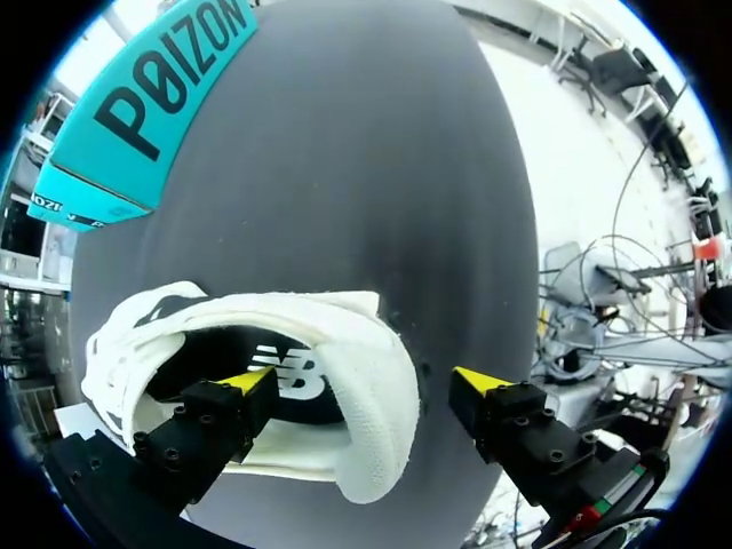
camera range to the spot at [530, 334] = 16 cm.
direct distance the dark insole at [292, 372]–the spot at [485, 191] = 19 cm.
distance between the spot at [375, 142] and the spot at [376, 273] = 11 cm.
